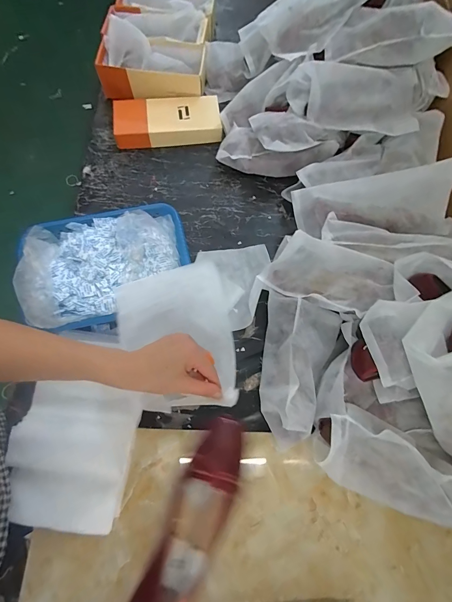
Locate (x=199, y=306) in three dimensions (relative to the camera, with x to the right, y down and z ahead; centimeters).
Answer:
(-4.2, 0.9, 48.1)

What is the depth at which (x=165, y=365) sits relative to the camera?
1.163 feet

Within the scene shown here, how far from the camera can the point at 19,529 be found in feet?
1.63

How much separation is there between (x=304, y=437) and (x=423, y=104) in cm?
83.2

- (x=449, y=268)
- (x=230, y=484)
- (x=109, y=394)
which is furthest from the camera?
(x=109, y=394)

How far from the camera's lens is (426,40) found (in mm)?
650

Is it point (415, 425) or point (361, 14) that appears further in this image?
point (361, 14)

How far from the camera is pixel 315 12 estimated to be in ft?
2.21

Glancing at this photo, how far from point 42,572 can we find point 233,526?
320 mm

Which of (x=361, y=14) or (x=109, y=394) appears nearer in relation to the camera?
(x=109, y=394)

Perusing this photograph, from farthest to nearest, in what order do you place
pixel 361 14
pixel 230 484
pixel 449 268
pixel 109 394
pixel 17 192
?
1. pixel 17 192
2. pixel 361 14
3. pixel 109 394
4. pixel 449 268
5. pixel 230 484

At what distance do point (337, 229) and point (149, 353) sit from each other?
46.1 centimetres

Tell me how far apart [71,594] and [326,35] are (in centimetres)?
120.4

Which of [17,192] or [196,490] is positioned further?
[17,192]

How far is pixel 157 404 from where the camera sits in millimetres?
581

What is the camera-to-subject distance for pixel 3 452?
501 millimetres

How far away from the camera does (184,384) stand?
1.198 ft

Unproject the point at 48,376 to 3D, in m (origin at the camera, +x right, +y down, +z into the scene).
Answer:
(-0.206, 0.088, 0.348)

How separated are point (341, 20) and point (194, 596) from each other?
1.16 metres

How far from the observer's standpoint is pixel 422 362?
418mm

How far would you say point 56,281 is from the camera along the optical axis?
574mm

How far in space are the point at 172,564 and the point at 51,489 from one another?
0.31 metres

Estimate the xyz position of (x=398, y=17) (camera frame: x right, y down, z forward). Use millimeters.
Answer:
(370, -608, 642)
